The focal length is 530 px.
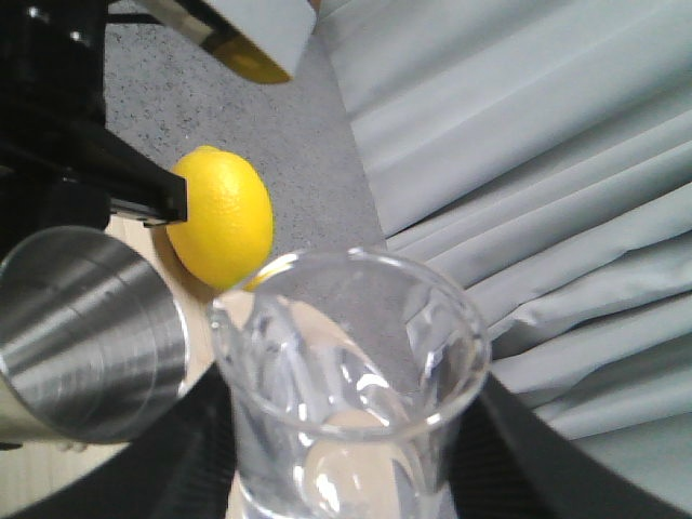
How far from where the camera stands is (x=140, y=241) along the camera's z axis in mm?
310

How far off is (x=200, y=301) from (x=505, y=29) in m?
0.577

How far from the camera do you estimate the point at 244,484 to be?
0.331ft

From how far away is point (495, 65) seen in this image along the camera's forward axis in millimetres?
707

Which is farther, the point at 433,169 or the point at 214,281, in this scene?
the point at 433,169

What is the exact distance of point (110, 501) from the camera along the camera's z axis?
2.53 inches

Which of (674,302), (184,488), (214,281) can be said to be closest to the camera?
(184,488)

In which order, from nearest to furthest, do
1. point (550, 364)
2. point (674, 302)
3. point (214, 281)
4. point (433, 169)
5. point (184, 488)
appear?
point (184, 488)
point (214, 281)
point (674, 302)
point (550, 364)
point (433, 169)

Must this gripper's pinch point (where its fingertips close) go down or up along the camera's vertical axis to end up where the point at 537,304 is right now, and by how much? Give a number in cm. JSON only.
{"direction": "down", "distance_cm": 2.8}

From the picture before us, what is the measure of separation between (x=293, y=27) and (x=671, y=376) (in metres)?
0.530

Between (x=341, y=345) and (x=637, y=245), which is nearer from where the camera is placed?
(x=341, y=345)

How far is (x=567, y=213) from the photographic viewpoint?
578mm

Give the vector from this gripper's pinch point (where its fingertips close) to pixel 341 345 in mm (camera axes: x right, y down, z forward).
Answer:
(-3, -10, 3)

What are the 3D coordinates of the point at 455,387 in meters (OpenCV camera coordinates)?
(0.020, 0.027, 0.102)

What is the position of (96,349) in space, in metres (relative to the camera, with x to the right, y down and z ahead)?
(-0.061, 0.024, 0.128)

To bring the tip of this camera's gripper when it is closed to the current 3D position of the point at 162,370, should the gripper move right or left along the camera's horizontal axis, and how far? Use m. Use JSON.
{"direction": "left", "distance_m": 0.046}

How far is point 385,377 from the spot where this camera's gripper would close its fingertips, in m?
0.011

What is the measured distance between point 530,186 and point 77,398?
0.568 metres

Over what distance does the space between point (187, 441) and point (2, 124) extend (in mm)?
105

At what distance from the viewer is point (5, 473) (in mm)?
203

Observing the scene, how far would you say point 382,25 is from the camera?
0.769 metres

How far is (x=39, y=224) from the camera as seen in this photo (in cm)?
13.6

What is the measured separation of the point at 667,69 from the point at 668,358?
30.7 centimetres

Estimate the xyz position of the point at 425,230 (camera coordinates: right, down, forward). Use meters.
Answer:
(0.098, -0.022, 0.686)

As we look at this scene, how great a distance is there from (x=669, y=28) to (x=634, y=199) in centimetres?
19.1

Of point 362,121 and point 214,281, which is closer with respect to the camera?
point 214,281

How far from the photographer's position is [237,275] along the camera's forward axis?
31.3 centimetres
